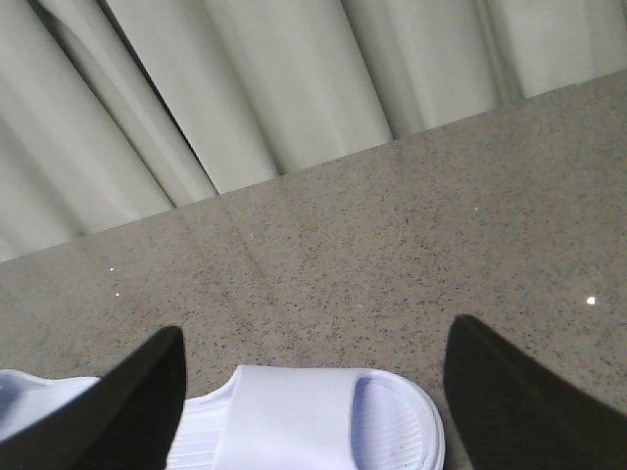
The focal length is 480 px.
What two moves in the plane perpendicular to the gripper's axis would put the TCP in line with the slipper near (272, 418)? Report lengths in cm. Go 2.5 centimeters left and 13.3 centimeters down.
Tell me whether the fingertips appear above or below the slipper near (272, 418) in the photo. In the photo, the fingertips are above the slipper near (272, 418).
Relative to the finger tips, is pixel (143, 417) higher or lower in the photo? In the photo, pixel (143, 417) appears lower than the finger tips.
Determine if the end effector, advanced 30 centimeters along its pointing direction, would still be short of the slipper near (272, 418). no
